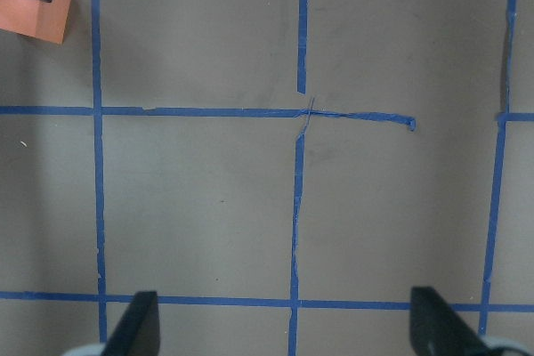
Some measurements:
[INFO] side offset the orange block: 9.5 inches to the left
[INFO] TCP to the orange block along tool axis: 11.1 inches
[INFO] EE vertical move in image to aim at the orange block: up
